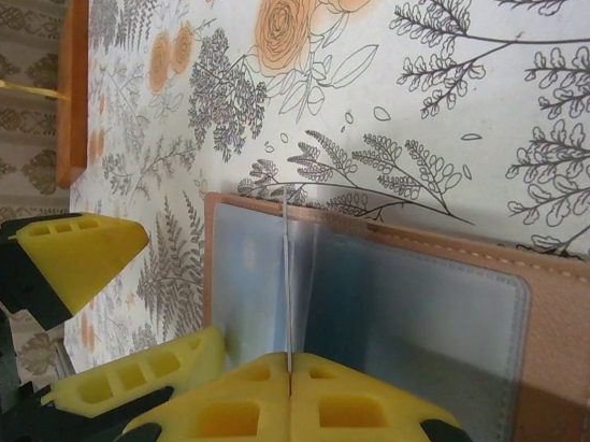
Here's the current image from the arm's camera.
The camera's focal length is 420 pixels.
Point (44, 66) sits 60.1 cm from the camera.
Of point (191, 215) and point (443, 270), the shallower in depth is point (443, 270).
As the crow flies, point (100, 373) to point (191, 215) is 10.3 cm.
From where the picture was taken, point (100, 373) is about 14.0 cm away.
